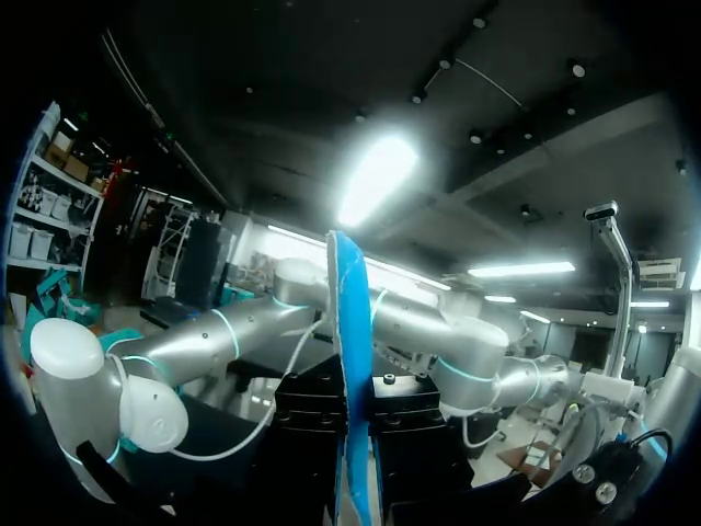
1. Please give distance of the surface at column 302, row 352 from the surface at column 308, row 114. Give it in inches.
105.6 inches
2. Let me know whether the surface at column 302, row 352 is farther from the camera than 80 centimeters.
Yes
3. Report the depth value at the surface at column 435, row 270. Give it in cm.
606.2 centimeters
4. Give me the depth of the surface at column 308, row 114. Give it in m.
2.368 meters
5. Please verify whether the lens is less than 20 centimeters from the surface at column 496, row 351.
No
